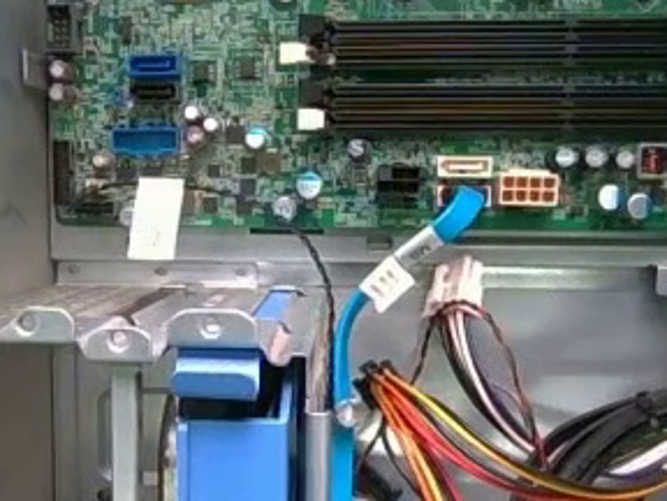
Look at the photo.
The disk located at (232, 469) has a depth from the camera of 0.175 meters.
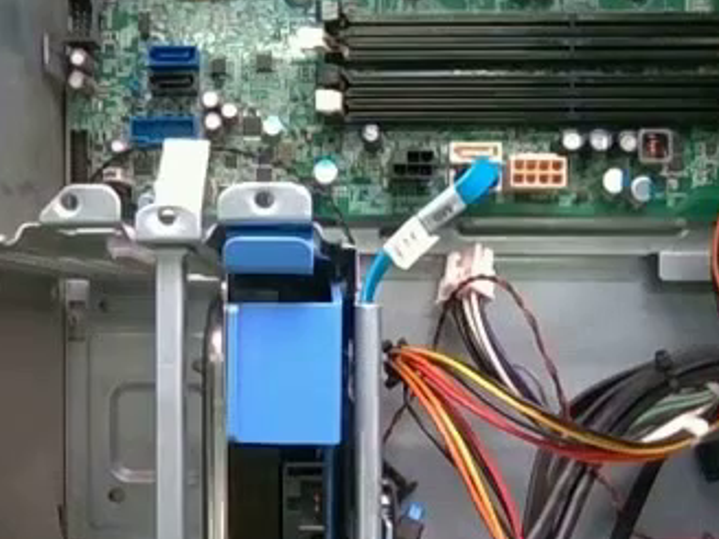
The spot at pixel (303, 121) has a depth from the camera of 0.303 meters.
